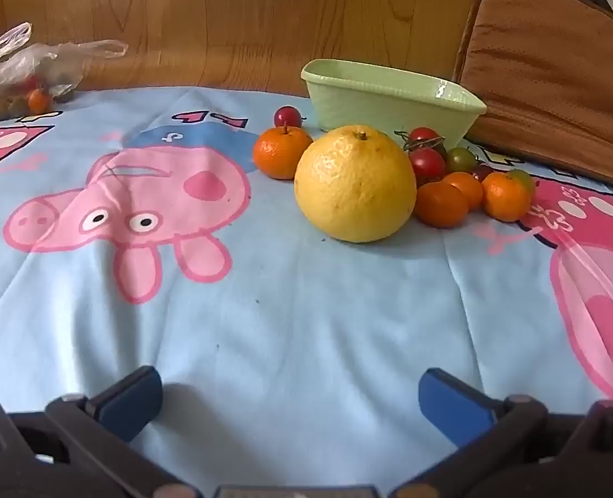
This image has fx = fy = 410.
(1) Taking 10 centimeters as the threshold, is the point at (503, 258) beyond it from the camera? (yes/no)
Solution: Yes.
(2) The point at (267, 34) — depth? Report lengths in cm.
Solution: That's 48.9 centimeters.
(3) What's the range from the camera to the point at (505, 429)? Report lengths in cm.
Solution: Approximately 7.6 centimeters.
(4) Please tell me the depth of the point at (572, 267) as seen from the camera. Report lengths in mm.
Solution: 232 millimeters from the camera.
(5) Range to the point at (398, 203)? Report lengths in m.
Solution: I'd estimate 0.210 meters.
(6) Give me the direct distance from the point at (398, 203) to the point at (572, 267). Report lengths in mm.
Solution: About 135 millimeters.
